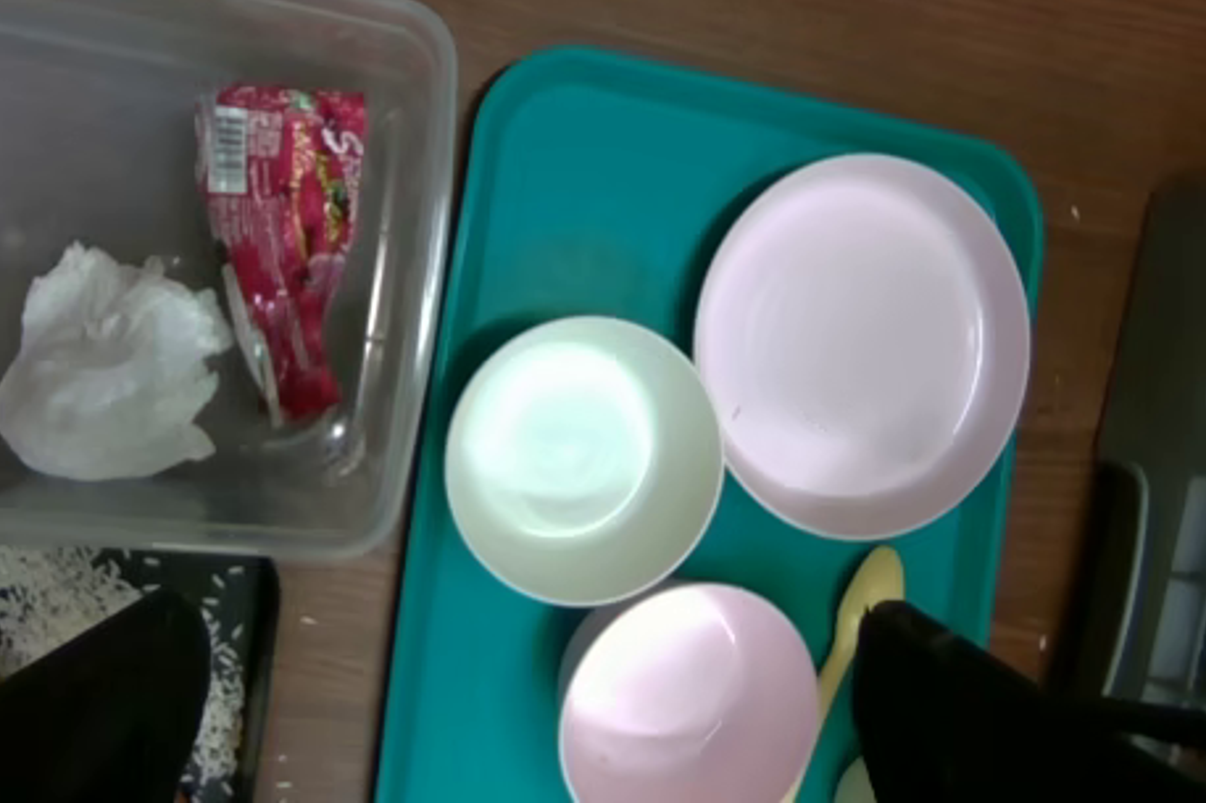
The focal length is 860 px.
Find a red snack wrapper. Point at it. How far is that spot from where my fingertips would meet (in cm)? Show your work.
Where the fingertips would meet: at (525, 633), depth: about 9.5 cm
Red snack wrapper: at (283, 135), depth: about 34.6 cm
Forward = object depth - fingertip depth = 34.6 - 9.5 = 25.1 cm
Right of the fingertips: about -10.1 cm
Down from the fingertips: about -11.3 cm
Total distance = sqrt(forward^2 + right^2 + down^2) = sqrt(25.1^2 + (-10.1)^2 + (-11.3)^2) = 29.3 cm
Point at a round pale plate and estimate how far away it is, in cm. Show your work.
Position in the image: (862, 314)
Edge pixels: (811, 167), (921, 524)
Size in pixels = sqrt((921 - 811)^2 + (524 - 167)^2) = 374 px
Physical size: about 18.6 cm
Depth = focal length * physical size / size in pixels = 860 * 18.6 / 374 = 42.8 cm
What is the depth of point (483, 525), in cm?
38.1
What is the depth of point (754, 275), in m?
0.41
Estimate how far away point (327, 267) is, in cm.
35.6
